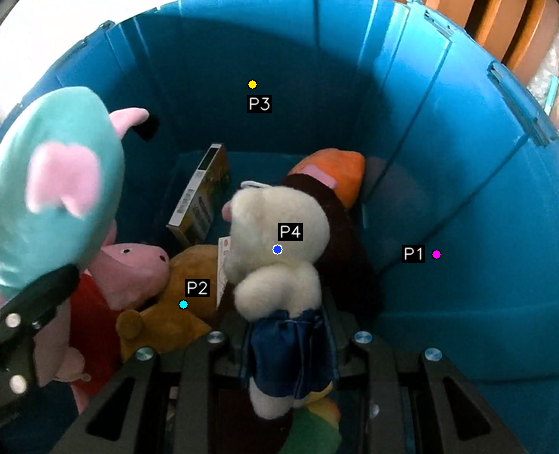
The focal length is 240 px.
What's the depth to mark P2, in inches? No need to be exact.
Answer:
8
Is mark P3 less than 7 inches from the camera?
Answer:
no
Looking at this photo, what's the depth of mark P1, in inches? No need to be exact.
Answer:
5
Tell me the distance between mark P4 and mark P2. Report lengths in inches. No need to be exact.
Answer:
6
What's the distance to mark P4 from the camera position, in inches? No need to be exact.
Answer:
4
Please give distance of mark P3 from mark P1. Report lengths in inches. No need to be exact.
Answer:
12
